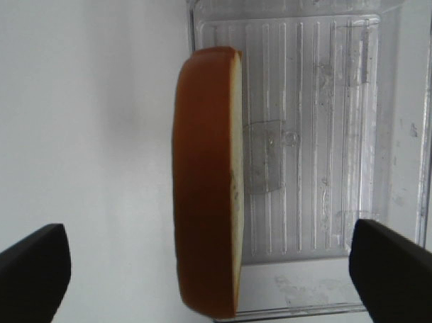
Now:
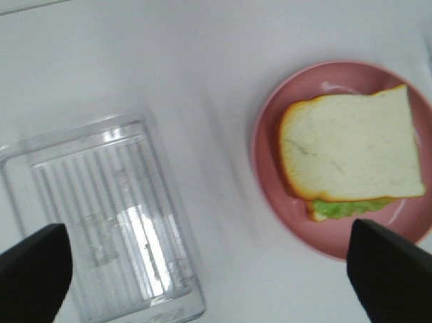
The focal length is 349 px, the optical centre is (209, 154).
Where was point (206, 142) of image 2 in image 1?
out of view
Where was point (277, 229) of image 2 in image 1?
out of view
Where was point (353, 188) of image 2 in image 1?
out of view
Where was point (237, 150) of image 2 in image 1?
out of view
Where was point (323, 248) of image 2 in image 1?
out of view
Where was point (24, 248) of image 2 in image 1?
on the gripper
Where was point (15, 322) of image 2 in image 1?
on the gripper
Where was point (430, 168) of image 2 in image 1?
out of view
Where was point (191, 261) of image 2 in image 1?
[376, 216]
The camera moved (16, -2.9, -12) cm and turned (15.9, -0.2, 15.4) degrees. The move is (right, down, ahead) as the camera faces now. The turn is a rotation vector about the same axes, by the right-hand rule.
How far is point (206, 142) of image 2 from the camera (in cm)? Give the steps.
In image 1: out of view, so can't triangulate
Depth by eye ≈ 37.4 cm
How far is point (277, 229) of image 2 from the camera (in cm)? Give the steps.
In image 1: out of view, so can't triangulate
Depth by eye ≈ 37.3 cm
